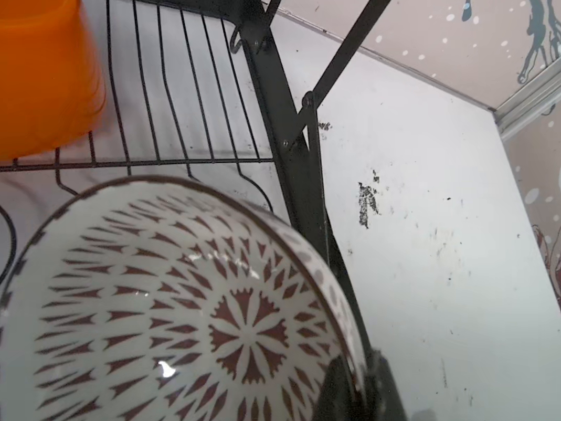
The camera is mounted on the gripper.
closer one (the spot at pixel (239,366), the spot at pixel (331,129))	the spot at pixel (239,366)
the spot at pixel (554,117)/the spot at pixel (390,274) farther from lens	the spot at pixel (554,117)
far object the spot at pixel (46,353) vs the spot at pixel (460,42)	the spot at pixel (460,42)
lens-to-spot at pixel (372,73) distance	442 mm
